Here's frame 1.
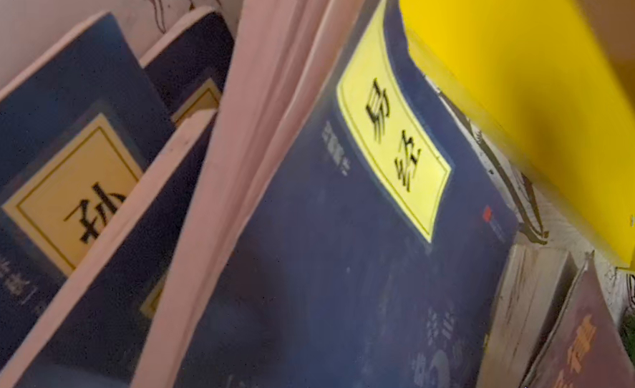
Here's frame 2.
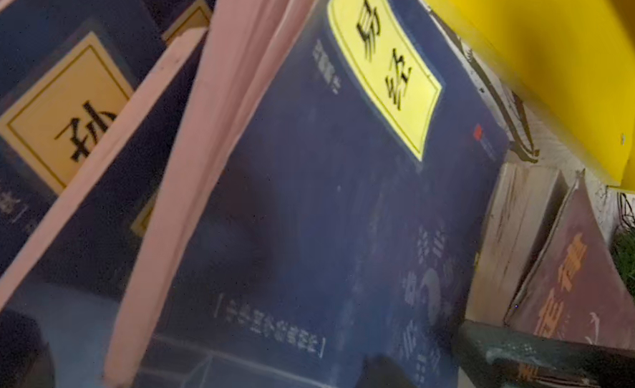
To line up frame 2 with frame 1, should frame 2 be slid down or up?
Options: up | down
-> down
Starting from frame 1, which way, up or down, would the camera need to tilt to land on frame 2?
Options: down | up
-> down
